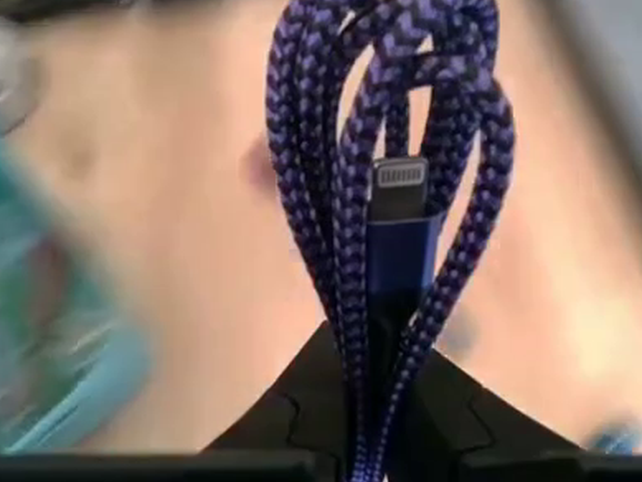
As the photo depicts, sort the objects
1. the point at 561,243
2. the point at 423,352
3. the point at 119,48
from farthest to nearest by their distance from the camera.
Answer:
the point at 119,48 → the point at 561,243 → the point at 423,352

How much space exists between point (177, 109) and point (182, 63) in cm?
5.9

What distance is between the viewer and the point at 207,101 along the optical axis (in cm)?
54.8

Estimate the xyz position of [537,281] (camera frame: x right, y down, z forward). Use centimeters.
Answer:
(18.2, 3.4, 45.4)

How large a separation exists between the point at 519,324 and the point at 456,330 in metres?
0.051

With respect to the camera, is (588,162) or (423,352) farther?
(588,162)

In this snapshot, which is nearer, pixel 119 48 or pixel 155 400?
pixel 155 400

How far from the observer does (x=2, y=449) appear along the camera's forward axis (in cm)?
41.6

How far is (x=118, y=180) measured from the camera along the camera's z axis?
51.9 centimetres

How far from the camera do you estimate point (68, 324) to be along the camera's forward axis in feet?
1.513

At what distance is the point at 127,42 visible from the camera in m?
0.587

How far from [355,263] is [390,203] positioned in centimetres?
1.1

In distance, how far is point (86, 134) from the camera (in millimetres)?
542

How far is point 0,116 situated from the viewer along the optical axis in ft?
1.760

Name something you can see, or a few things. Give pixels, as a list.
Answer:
- coiled purple braided cable (385, 155)

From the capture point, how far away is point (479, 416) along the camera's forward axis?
67 mm

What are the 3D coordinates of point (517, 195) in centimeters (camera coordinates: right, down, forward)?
(17.6, -4.1, 48.5)

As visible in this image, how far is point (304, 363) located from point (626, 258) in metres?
0.455
